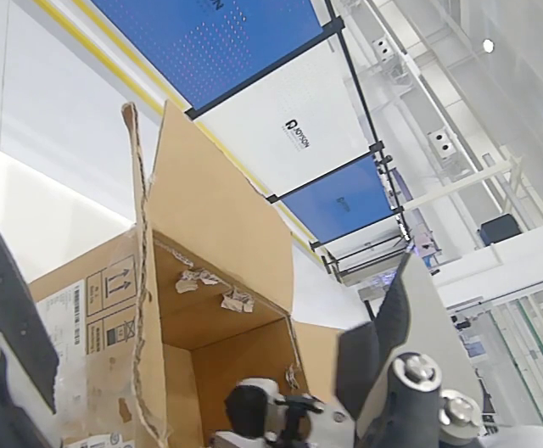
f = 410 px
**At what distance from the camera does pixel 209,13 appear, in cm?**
210 cm

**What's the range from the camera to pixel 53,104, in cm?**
147 cm

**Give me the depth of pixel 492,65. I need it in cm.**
676 cm

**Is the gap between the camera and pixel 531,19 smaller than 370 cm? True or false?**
False

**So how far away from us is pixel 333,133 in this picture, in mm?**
3290 mm

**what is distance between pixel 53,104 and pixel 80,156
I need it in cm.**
23 cm

